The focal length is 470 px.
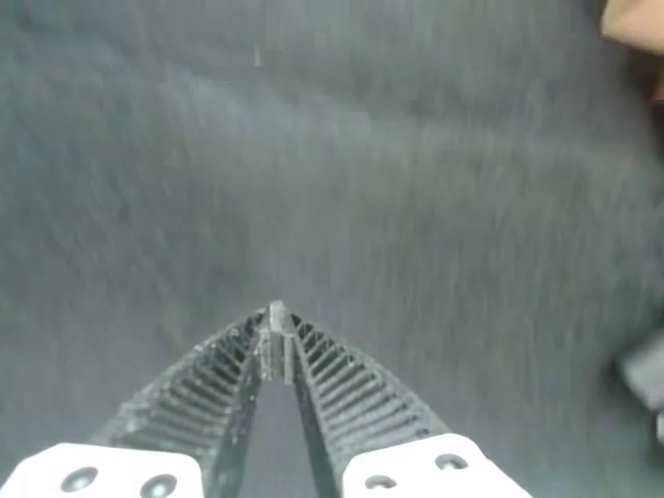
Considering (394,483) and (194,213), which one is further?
(194,213)

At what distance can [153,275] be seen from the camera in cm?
14.1

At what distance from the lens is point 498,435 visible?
145 millimetres

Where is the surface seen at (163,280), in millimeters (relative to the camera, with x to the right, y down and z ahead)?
(-47, 11, 141)

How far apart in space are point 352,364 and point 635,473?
0.365 ft

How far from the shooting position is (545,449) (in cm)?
14.5

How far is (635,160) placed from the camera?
0.473ft

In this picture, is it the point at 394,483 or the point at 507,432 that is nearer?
the point at 394,483

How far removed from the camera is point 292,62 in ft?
0.464

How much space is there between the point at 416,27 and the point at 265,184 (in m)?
0.065

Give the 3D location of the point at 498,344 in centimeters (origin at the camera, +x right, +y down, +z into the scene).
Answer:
(5.4, 3.1, 14.4)

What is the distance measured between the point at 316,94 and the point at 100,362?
4.04 inches

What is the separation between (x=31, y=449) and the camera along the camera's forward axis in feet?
0.460

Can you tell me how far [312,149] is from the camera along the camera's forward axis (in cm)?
14.2

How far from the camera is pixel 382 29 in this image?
14.2 cm

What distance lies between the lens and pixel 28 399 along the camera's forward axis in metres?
0.141

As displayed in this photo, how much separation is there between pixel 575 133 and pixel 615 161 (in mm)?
15

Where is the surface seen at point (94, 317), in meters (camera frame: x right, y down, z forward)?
(-0.068, 0.022, 0.141)

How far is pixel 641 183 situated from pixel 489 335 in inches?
2.59

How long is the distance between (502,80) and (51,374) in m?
0.161

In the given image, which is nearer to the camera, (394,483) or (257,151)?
(394,483)
